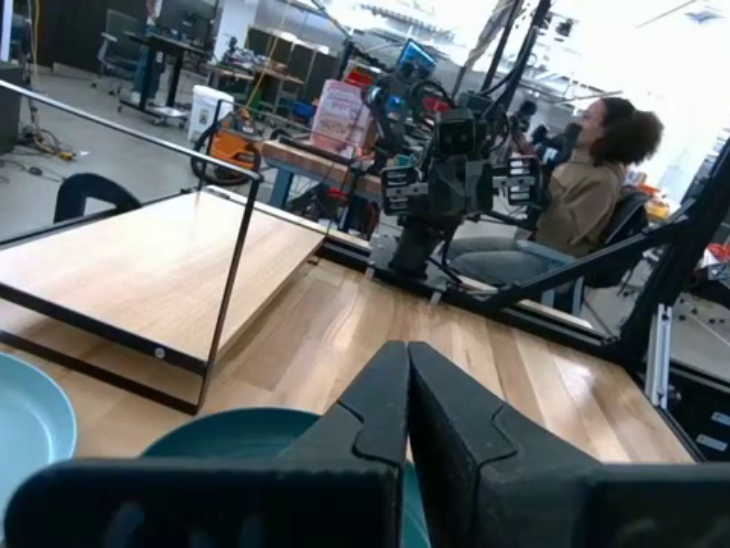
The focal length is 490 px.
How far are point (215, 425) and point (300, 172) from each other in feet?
5.168

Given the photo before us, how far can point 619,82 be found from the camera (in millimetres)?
4336

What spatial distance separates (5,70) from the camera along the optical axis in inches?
124.58

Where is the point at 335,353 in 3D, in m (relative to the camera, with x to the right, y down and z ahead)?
(-0.031, 0.083, 0.514)

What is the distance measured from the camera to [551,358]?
693 mm

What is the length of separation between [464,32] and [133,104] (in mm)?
3071

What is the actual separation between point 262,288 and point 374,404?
16.86 inches

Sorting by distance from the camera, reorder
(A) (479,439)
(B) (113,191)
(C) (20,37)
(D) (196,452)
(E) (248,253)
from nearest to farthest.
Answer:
(A) (479,439), (D) (196,452), (E) (248,253), (B) (113,191), (C) (20,37)

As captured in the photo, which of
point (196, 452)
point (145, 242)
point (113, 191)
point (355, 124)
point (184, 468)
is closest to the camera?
point (184, 468)

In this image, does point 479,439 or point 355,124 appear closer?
point 479,439

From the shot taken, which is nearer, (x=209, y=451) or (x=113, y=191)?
(x=209, y=451)

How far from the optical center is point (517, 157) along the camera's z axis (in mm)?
586

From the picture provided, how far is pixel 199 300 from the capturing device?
0.427 m

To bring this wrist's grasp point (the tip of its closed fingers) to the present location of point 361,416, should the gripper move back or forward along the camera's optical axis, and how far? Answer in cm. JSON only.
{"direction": "back", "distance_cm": 4.0}

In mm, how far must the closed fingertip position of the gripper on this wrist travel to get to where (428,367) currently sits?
21

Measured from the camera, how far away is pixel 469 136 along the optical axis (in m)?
0.582

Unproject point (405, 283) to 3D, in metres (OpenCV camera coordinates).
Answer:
(0.062, 0.015, 0.761)

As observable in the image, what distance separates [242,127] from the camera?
477.9cm

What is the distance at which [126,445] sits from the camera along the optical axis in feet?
1.036

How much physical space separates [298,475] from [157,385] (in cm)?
38.0

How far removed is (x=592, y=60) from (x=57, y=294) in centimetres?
497.6

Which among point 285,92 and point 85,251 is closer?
point 85,251

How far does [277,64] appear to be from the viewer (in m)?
4.429

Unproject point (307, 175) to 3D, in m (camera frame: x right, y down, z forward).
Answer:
(-0.209, -0.359, 1.810)

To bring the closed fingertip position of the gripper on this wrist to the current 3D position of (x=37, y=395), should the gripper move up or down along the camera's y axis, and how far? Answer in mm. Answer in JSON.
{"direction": "down", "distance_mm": 58}

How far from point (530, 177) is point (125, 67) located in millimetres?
5155

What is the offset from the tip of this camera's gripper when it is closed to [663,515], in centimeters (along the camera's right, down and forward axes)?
(1.2, -0.2, -7.4)
